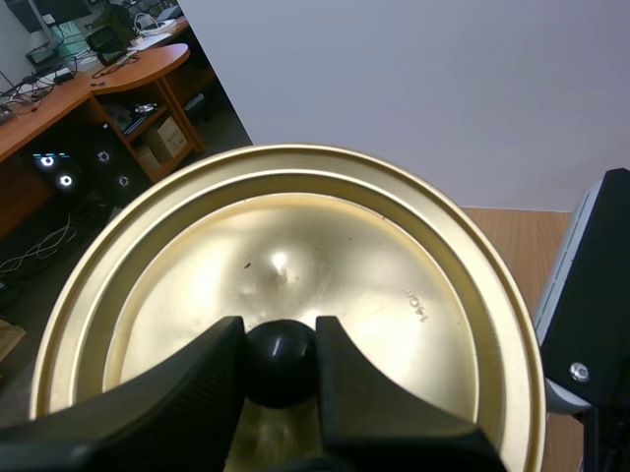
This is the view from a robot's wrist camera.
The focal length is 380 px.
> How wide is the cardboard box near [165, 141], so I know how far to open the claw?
Around 219 mm across.
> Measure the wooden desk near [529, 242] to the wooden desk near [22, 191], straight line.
Somewhere around 2548 mm.
